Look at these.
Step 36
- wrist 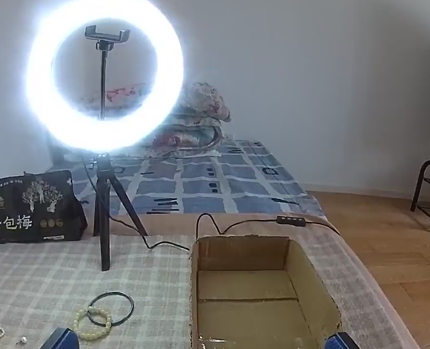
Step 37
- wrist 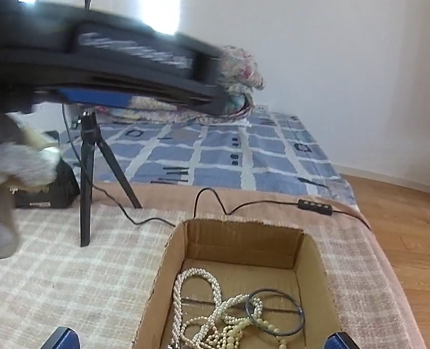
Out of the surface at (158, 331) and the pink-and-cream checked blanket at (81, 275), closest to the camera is the surface at (158, 331).
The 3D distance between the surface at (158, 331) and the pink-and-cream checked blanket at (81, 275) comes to 0.16 m.
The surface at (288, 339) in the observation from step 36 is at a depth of 0.33 m.
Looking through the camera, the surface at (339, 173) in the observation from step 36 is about 1.89 m away.
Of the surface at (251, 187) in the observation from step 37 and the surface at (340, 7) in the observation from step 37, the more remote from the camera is the surface at (340, 7) in the observation from step 37.
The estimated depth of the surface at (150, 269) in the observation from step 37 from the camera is 0.38 m.
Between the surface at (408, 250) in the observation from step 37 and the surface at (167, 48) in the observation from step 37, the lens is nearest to the surface at (167, 48) in the observation from step 37.
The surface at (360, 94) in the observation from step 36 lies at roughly 1.72 m from the camera.
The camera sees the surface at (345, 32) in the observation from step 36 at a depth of 1.59 m.
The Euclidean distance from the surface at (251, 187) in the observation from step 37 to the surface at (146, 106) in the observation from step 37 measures 0.69 m.
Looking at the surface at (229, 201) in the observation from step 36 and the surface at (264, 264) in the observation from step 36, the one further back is the surface at (229, 201) in the observation from step 36.
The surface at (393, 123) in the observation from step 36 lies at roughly 1.78 m from the camera.
